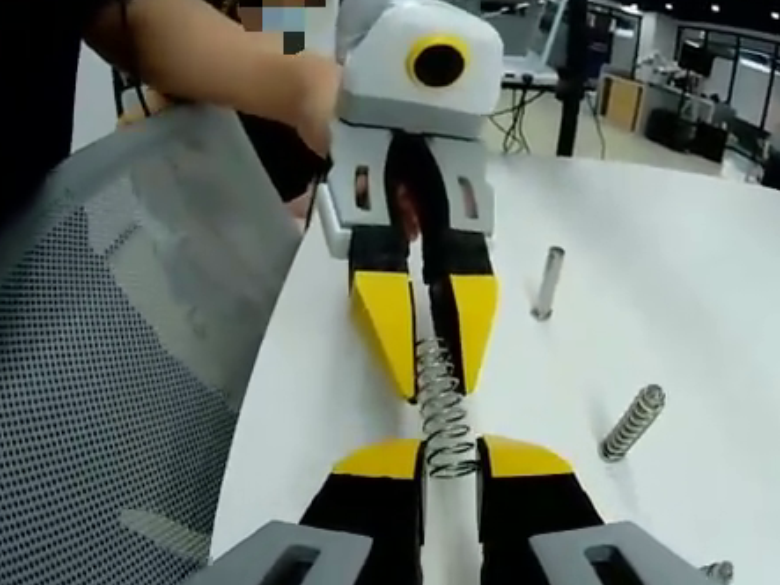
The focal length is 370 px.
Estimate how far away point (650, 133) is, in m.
4.328
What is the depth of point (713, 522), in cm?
13.2
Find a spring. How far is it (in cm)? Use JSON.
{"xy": [449, 441], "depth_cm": 12.2}
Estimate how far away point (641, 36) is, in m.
4.569
